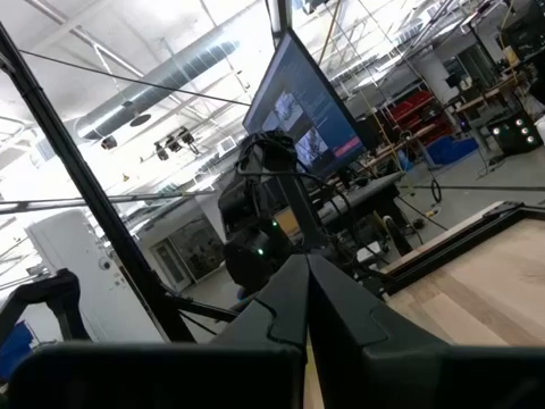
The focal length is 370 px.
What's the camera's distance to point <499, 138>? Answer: 519.6 cm
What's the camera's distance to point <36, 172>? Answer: 374.1 cm
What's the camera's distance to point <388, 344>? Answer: 5.7 cm
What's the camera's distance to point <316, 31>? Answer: 463.2 cm
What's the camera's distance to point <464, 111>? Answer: 546.5 cm
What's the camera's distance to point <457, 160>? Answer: 579.5 cm
